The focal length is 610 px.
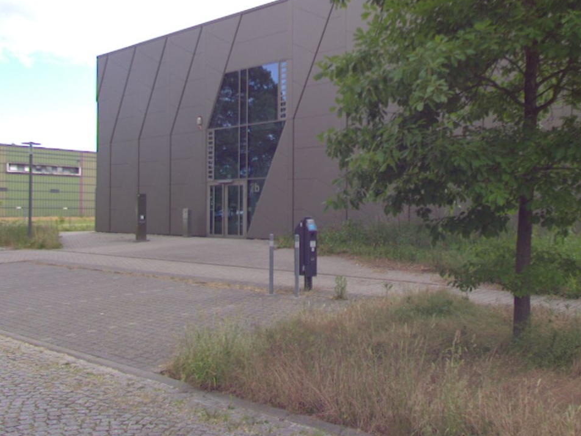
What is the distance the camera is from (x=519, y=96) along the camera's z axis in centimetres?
618

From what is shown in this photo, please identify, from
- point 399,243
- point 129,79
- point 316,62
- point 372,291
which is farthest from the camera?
point 129,79

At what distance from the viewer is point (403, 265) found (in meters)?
15.4

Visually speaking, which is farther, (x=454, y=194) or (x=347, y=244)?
(x=347, y=244)

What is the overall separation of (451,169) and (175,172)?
25.3 metres

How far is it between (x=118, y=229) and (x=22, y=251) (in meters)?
9.68

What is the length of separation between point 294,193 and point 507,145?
19.5m

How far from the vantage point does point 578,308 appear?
823 cm

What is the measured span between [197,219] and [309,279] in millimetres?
16435

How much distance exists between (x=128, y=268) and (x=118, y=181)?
59.4ft

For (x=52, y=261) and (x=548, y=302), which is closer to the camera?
(x=548, y=302)

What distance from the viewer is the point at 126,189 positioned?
108ft

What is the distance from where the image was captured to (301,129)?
80.6 feet

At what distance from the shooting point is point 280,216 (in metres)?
25.4

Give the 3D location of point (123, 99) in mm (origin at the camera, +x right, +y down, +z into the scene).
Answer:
(-9158, -6265, 33343)

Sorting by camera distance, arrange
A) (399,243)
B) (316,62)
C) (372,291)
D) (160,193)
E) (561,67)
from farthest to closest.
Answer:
(160,193), (399,243), (372,291), (561,67), (316,62)

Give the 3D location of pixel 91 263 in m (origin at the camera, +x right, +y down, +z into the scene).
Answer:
(-5.88, 1.30, 18.26)

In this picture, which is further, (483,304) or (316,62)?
(483,304)

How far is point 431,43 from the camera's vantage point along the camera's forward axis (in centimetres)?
432

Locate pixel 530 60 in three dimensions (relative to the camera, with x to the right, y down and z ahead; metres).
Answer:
(2.54, -1.61, 6.35)

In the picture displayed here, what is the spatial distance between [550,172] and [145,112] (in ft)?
94.1

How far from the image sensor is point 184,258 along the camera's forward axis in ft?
61.6

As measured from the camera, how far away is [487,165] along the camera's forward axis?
194 inches
